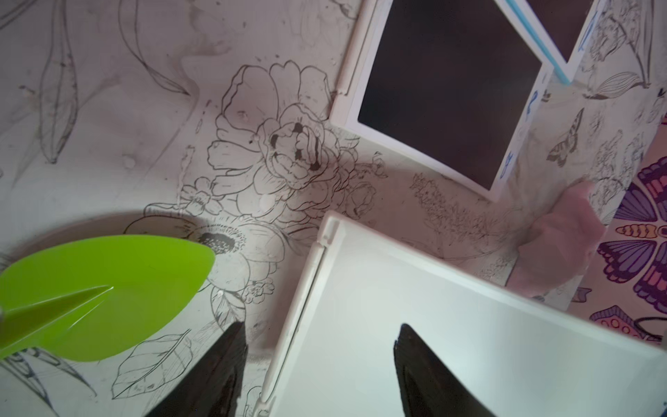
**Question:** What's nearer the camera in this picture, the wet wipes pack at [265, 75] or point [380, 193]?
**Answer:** no wet wipes pack in view

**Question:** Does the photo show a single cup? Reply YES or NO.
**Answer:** NO

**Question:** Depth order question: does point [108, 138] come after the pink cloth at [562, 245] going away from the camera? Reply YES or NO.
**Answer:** NO

